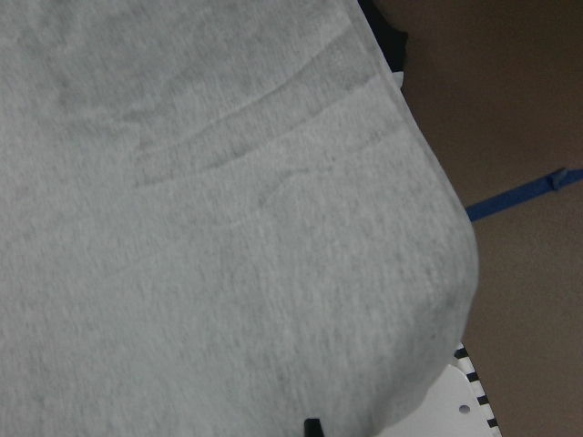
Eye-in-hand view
What's the distance between point <555, 172> and point <405, 393>?
Options: 27.6 cm | 15.5 cm
15.5 cm
i need the depth for point <407, 31>
Options: 45.2 cm | 6.4 cm | 23.6 cm | 12.3 cm
23.6 cm
Depth of point <403, 379> from the viewer?
Options: 46.2 cm | 11.6 cm | 23.2 cm
23.2 cm
Is point <551, 199> less than 14 cm away from where the picture was taken?
Options: Yes | No
No
Tell me the distance from the viewpoint to point <495, 120>.
Options: 17.3 cm | 12.3 cm | 8.7 cm | 24.3 cm
24.3 cm
Estimate the camera's range to point <504, 119>.
Options: 24.3 cm | 37.0 cm | 56.5 cm
24.3 cm
